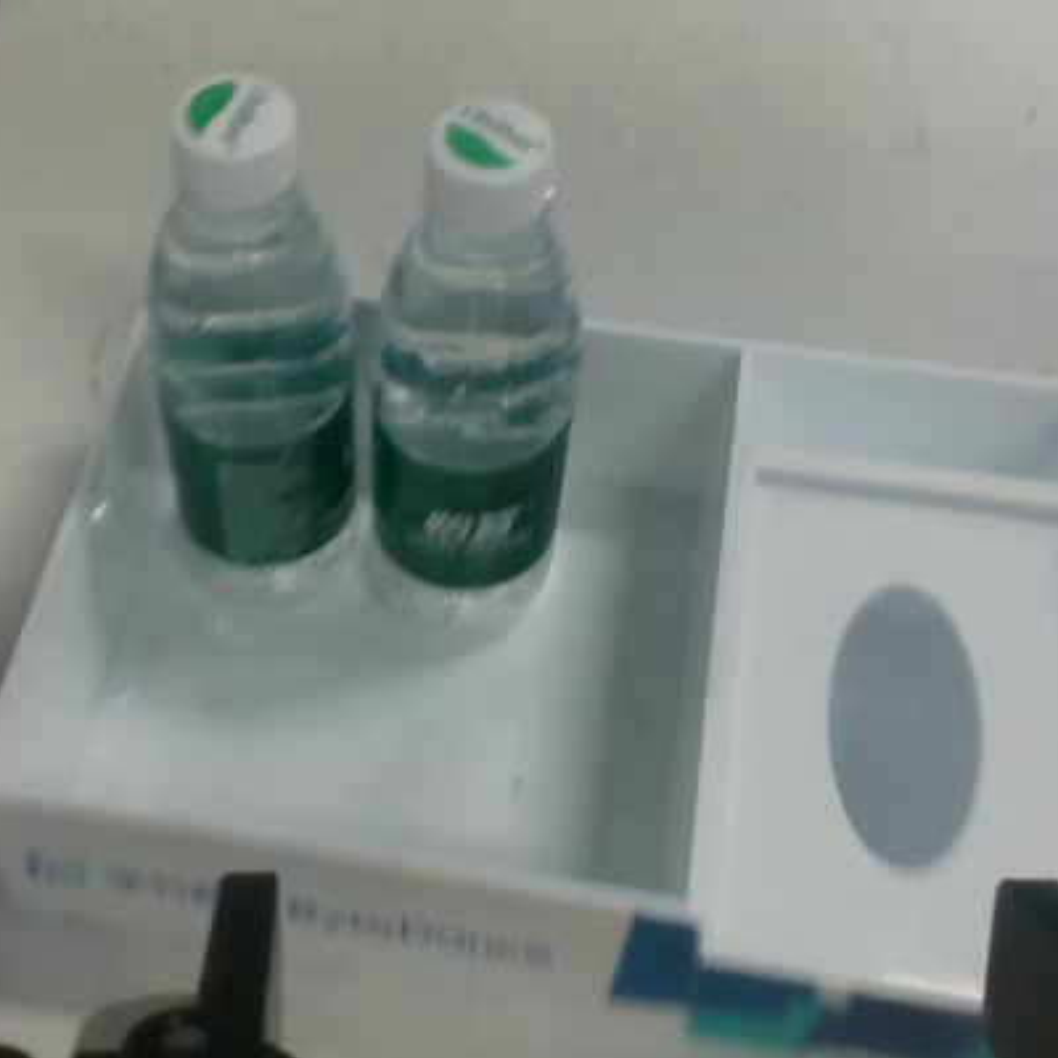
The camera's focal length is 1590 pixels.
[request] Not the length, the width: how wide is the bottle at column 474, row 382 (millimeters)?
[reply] Width-wise, the bottle at column 474, row 382 comes in at 54 mm.
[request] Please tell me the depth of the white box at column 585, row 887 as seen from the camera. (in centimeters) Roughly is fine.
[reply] From the lens, the white box at column 585, row 887 is about 40 cm away.
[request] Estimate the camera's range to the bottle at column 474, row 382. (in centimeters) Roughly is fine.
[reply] The distance from the camera to the bottle at column 474, row 382 is 43 cm.
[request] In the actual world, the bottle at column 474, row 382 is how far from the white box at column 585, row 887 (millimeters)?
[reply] The bottle at column 474, row 382 and the white box at column 585, row 887 are 138 mm apart.
